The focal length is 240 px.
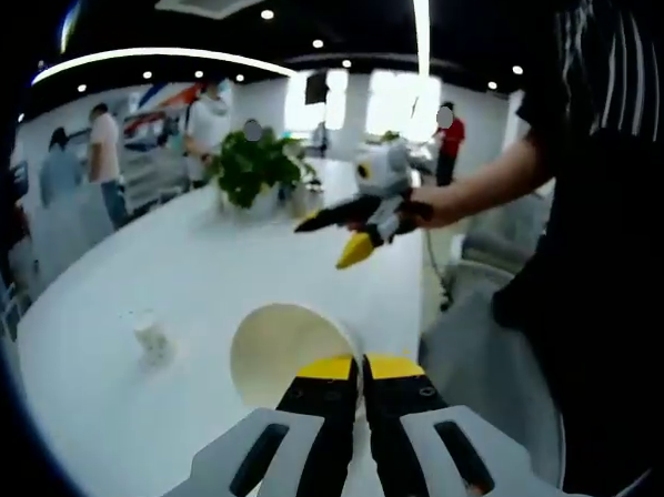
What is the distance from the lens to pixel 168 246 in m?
0.64

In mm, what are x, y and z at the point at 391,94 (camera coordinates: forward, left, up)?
(4371, -1243, 3470)

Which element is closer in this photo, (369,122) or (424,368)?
(424,368)

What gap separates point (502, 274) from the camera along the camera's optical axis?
3.571 feet

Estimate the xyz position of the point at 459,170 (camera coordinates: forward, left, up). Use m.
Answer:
(4.537, -2.806, 1.785)

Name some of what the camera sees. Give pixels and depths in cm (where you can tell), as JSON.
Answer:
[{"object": "paper cup", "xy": [283, 354]}, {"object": "potted plant", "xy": [254, 170], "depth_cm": 67.6}]

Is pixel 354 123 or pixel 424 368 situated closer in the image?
pixel 424 368

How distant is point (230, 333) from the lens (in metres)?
0.39

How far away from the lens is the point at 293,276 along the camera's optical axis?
1.790 feet

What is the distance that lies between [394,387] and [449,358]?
296 millimetres

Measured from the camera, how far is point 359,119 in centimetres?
483.0

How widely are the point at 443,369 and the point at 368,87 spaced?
5711 millimetres

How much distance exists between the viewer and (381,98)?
4.48 metres

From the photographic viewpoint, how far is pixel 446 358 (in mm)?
305

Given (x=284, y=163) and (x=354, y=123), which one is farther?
(x=354, y=123)

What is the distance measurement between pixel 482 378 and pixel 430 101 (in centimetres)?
556.0

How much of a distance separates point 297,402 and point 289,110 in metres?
6.09

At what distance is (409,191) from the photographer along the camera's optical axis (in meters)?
0.33
